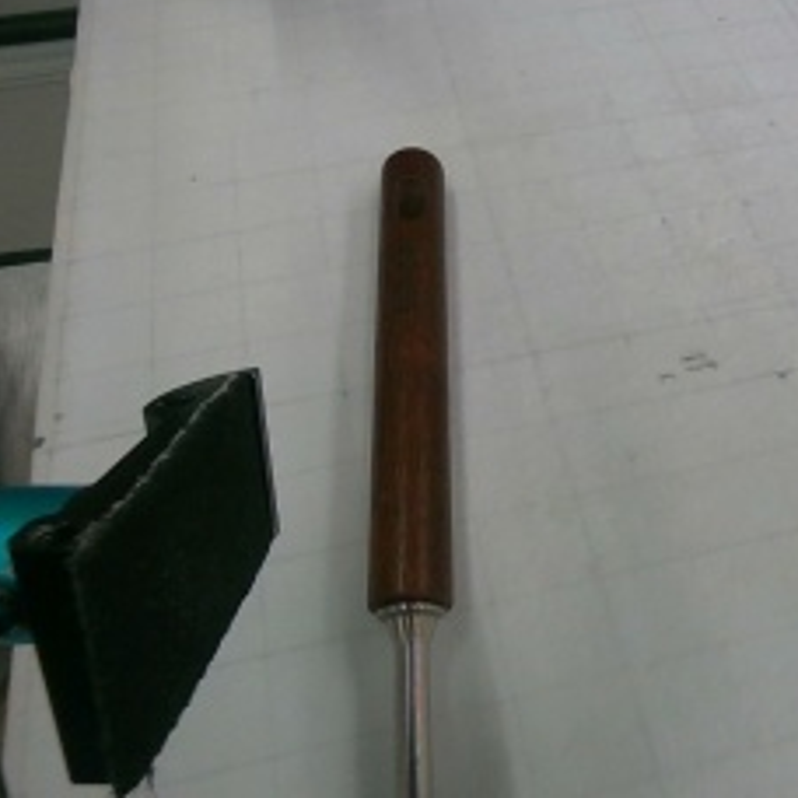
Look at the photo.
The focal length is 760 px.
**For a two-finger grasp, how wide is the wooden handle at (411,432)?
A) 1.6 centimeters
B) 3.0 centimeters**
A) 1.6 centimeters

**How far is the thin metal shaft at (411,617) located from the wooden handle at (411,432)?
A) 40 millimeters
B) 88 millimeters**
A) 40 millimeters

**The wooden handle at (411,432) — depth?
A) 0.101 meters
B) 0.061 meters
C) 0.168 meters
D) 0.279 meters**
C) 0.168 meters

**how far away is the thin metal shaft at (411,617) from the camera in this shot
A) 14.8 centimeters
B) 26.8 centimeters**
A) 14.8 centimeters

